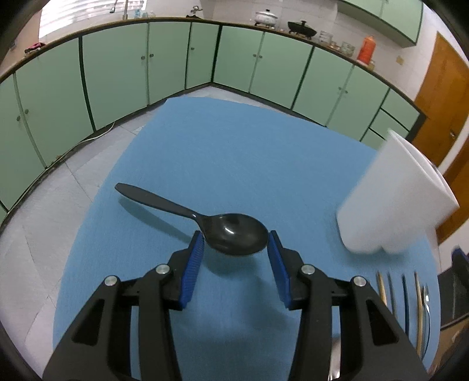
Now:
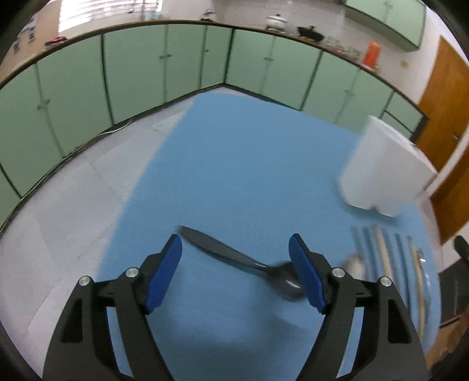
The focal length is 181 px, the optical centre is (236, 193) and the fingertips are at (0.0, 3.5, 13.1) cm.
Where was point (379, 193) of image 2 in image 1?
[387, 230]
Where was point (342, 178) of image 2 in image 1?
[343, 212]
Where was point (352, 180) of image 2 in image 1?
[354, 219]
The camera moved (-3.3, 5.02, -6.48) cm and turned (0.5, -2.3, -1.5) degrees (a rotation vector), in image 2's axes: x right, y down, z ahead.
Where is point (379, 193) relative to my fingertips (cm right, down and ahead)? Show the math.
Match in image 1: (387, 230)
Lens distortion: too large to triangulate
Depth ≈ 19.7 cm
Right of the camera ≈ 20.4 cm
Down from the camera ≈ 0.1 cm
Offset = (right, down, depth) − fingertips = (20.4, 0.1, 19.7) − (0.0, 3.5, 13.1) = (20.4, -3.4, 6.6) cm
Would closing now pinch that exact spot? no
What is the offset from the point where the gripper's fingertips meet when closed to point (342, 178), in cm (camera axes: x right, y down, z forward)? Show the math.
Match in image 1: (343, 212)
Lens distortion: too large to triangulate
Depth ≈ 24.3 cm
Right of the camera ≈ 16.4 cm
Down from the camera ≈ -2.3 cm
Offset = (right, down, depth) − fingertips = (16.4, -2.3, 24.3) − (0.0, 3.5, 13.1) = (16.4, -5.8, 11.2) cm
Would closing now pinch that exact spot? no
